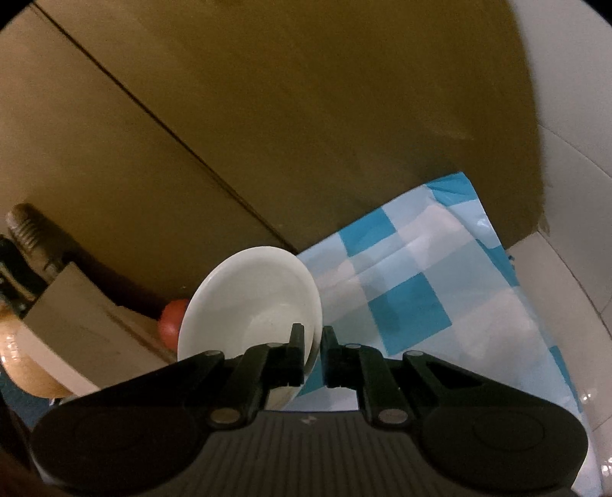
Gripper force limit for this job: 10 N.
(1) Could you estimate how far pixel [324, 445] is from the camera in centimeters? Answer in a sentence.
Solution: The photo places pixel [324, 445] at a depth of 4.7 cm.
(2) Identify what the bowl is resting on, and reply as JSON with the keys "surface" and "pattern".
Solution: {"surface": "cloth", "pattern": "blue and white checks"}
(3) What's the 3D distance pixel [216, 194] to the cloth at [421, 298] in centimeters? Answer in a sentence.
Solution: The actual distance between pixel [216, 194] and the cloth at [421, 298] is close to 21.1 cm.
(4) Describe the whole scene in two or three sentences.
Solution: A white bowl sits on a blue and white checked cloth beside a brown panelled surface, with white tiles at the right. To the left of the bowl are a round red object and a light-coloured block with dark handles near it. The black jaws of a gripper reach in from the bottom of the view.
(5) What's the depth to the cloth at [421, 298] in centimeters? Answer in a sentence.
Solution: From the lens, the cloth at [421, 298] is about 21.5 cm away.
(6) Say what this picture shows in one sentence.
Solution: A black gripper is in front of a white bowl on a blue and white checked cloth, with a knife block and a red object nearby.
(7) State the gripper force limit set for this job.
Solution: 10 N
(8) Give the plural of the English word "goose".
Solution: Geese
